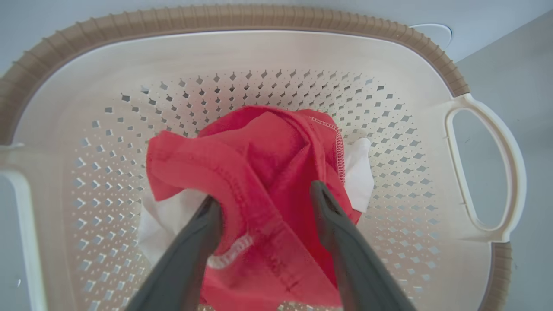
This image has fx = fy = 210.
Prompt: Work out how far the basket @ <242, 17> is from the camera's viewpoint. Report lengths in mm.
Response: About 140 millimeters from the camera.

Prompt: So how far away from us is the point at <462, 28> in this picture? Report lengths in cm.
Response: Somewhere near 20.5 centimeters.

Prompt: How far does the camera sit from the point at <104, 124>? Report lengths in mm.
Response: 156 millimeters, roughly.

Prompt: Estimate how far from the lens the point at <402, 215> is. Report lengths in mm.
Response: Its depth is about 203 millimeters.

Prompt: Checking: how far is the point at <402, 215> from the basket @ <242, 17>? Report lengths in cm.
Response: ~21.8 centimeters

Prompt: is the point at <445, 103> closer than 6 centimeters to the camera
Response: no

